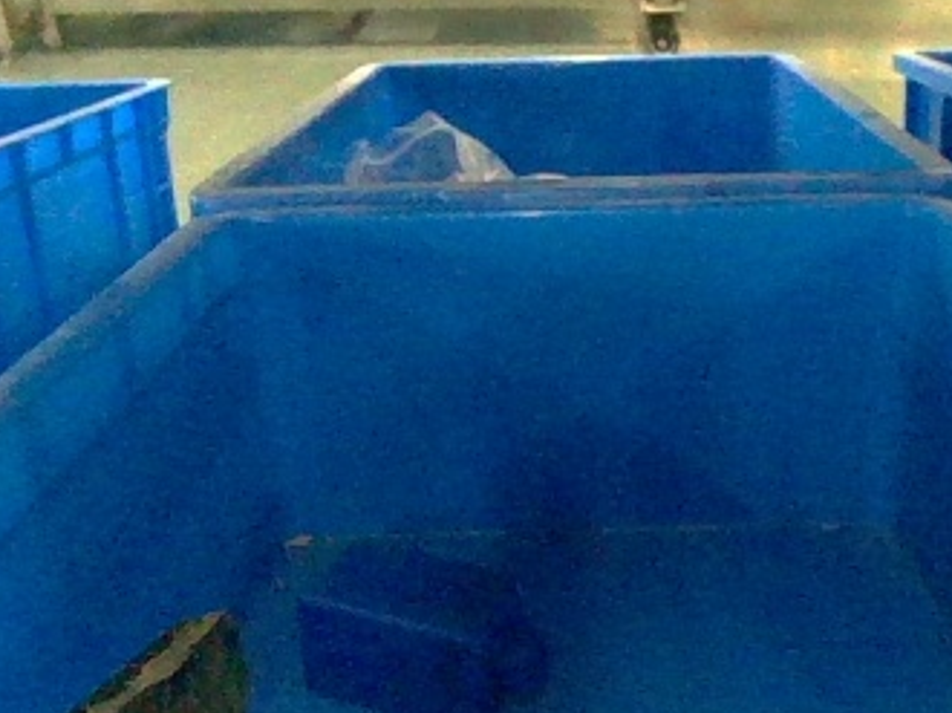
In the direction the gripper is pointing, how far off is the large blue bin seen at (864,535)? Use centimetres.
34.0 cm
I need to center on the large blue bin seen at (864,535). Shift left or right?
Right
